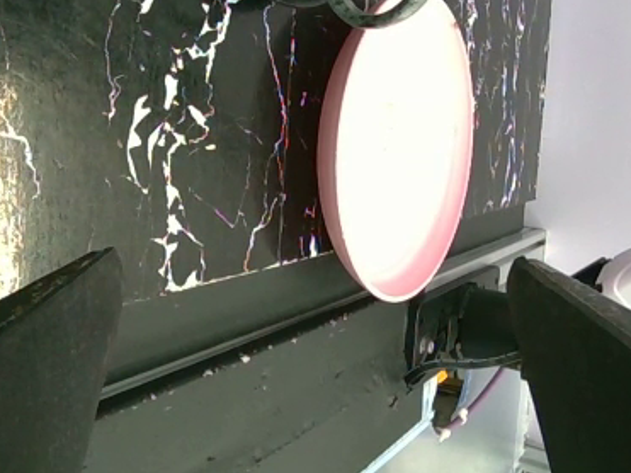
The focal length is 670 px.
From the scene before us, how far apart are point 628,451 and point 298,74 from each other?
0.937 ft

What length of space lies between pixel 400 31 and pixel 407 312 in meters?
0.210

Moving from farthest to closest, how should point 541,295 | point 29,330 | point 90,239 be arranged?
point 90,239 > point 541,295 > point 29,330

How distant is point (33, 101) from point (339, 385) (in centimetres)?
27.4

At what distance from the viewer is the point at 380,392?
1.579ft

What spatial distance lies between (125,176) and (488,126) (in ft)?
1.418

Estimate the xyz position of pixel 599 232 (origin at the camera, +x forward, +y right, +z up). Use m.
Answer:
(0.812, 0.351, 0.006)

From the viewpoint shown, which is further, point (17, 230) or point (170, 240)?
point (170, 240)

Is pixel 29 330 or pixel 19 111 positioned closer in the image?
pixel 29 330

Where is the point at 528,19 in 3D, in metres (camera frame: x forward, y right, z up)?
(0.682, 0.225, 0.230)

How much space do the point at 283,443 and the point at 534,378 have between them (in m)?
0.270

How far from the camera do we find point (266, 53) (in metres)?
0.325

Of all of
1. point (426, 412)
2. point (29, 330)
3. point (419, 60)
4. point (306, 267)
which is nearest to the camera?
point (29, 330)

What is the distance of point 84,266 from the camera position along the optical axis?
0.130 metres

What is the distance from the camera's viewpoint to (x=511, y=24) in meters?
0.635

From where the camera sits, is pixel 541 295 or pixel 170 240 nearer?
pixel 541 295

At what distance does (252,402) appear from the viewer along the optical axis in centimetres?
35.5

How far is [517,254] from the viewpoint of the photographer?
0.751 meters

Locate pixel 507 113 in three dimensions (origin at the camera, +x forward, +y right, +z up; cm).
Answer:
(65.9, 19.4, 12.5)

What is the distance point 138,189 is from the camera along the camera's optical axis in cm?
27.0

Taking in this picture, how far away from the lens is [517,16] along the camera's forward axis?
647 millimetres

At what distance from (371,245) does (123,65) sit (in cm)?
22.2

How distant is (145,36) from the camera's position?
26.0 centimetres
